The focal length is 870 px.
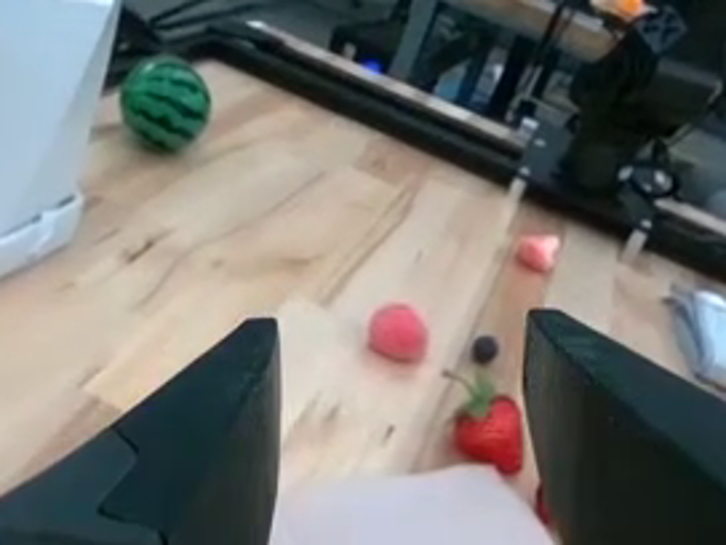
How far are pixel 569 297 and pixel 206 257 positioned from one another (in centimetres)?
26.3

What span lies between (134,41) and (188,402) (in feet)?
2.146

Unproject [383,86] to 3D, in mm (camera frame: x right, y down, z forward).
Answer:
(19, -183, 840)

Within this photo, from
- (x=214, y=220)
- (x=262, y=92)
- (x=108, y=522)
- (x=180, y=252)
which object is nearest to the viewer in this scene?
(x=108, y=522)

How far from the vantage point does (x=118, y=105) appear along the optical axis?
2.034 ft

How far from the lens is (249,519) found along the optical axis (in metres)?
0.085

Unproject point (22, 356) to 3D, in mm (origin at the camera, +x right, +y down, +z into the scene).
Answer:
(-144, 35, 362)

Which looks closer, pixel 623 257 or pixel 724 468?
pixel 724 468

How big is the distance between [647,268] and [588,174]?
96 mm

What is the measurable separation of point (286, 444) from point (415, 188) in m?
0.347

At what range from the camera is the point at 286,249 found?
52.6 cm

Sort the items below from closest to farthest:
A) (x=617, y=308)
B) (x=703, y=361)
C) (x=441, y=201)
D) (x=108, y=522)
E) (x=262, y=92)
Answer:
(x=108, y=522)
(x=703, y=361)
(x=617, y=308)
(x=441, y=201)
(x=262, y=92)

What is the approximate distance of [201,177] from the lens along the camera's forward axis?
0.569 meters

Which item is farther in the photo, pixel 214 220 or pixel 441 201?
pixel 441 201

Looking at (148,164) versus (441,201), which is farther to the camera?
(441,201)

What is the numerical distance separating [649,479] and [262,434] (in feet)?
0.120

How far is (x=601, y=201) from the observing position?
2.457ft

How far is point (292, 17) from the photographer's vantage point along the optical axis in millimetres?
3291

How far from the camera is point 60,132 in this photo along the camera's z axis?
379mm

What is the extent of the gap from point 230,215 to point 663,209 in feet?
1.386

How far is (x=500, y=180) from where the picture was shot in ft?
2.511

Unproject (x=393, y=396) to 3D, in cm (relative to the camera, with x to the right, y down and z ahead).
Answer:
(1.4, 6.0, 43.4)

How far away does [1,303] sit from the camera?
385 millimetres
